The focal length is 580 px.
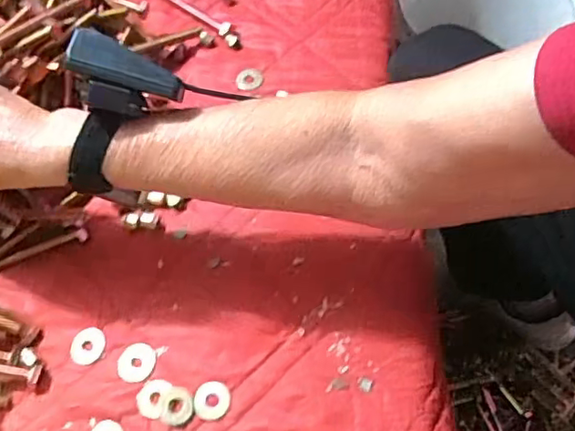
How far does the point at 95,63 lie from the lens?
1.155 ft

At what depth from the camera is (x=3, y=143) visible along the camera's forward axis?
36.8 cm

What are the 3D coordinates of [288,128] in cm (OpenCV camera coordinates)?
(0.1, -5.3, 34.8)

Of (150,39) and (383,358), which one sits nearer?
(383,358)

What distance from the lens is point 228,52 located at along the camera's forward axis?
570 mm

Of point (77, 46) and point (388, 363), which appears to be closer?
point (77, 46)

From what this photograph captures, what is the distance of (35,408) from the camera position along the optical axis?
42.0 centimetres

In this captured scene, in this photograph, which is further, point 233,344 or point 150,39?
point 150,39

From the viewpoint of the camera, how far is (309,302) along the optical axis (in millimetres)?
449

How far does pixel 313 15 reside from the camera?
1.936 ft

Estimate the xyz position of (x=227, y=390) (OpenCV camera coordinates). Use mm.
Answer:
(-43, 124, 418)

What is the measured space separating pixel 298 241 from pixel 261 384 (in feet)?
0.38

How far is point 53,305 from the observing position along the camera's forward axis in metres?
0.46

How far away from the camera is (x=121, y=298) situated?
0.45 m

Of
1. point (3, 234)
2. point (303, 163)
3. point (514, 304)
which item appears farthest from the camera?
point (514, 304)

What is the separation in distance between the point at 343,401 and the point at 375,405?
0.02 m

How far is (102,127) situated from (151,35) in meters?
0.24

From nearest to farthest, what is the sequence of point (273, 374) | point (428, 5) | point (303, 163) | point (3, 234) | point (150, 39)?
point (303, 163) < point (273, 374) < point (3, 234) < point (150, 39) < point (428, 5)

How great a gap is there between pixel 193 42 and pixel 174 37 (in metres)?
0.02

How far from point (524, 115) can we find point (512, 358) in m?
0.61

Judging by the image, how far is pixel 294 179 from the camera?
356mm

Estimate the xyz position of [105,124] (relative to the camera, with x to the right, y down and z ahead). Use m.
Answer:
(-0.111, -0.056, 0.359)

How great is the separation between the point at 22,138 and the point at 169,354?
18.1 cm
